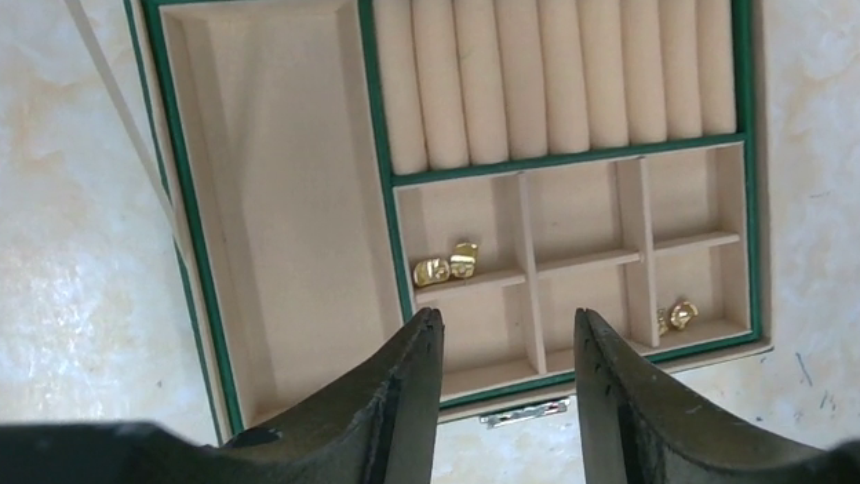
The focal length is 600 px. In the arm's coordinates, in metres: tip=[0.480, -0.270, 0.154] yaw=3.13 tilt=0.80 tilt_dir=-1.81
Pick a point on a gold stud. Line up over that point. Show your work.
Gold stud: pixel (430, 272)
Where the gripper would land: (462, 280)
Error right in the image ≈ -0.011 m
Error up in the image ≈ 0.003 m
Image right, in the arm's axes = (cos(yaw), sin(yaw)) = (cos(3.13), sin(3.13)) = (-1.000, 0.012)
Image up, in the arm's axes = (-sin(yaw), cos(yaw)) = (-0.012, -1.000)
Move = error right × image right + error up × image up = -0.011 × (-1.000, 0.012) + 0.003 × (-0.012, -1.000) = (0.011, -0.003) m
New position = tip + move = (0.480, -0.270) + (0.011, -0.003) = (0.491, -0.273) m
Length of the move = √(0.011² + (-0.003)²) = 0.011 m
Already lined up (within 0.02 m)? 0.011 < 0.02, so yes
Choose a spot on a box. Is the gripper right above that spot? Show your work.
Box: pixel (374, 135)
Where the gripper would land: (462, 280)
Error right in the image ≈ -0.032 m
Error up in the image ≈ 0.052 m
Image right, in the arm's axes = (cos(yaw), sin(yaw)) = (cos(3.13), sin(3.13)) = (-1.000, 0.012)
Image up, in the arm's axes = (-sin(yaw), cos(yaw)) = (-0.012, -1.000)
Move = error right × image right + error up × image up = -0.032 × (-1.000, 0.012) + 0.052 × (-0.012, -1.000) = (0.031, -0.052) m
New position = tip + move = (0.480, -0.270) + (0.031, -0.052) = (0.511, -0.322) m
Length of the move = √(0.031² + (-0.052)²) = 0.061 m
Lined up (within 0.02 m)? 0.061 ≥ 0.02, so no
